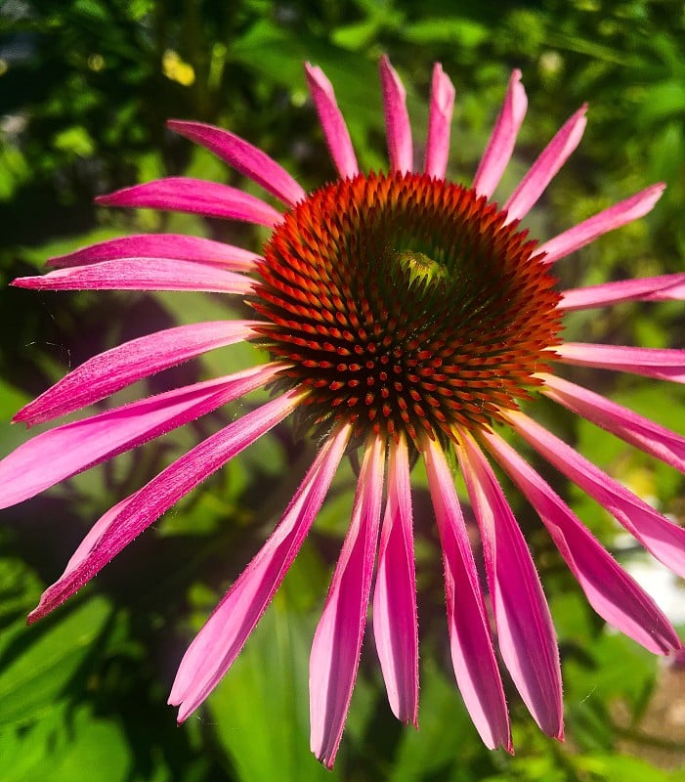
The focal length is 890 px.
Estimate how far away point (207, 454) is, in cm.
11.3
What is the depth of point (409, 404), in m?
0.132
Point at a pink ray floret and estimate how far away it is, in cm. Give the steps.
Pixel: (344, 613)
Opposite edges: (321, 760), (376, 437)
Size in the image = √((376 - 321)² + (760 - 437)²) = 328 px
True size ≈ 4.0 cm
Depth = focal length · true size / size in the image = 890 · 4.0 / 328 = 10.9 cm
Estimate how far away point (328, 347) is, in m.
0.127
